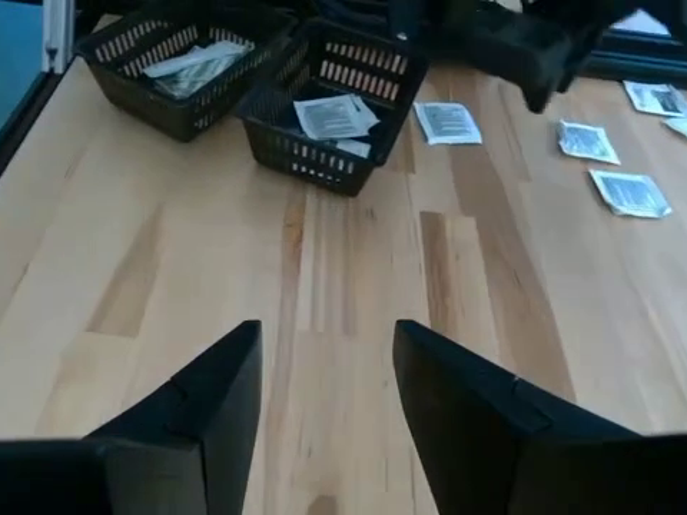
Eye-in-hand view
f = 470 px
[request] Could you estimate how far the small packet located at 630,192 is from the fingertips of the gripper? A rough figure will do.
[reply] 40 centimetres
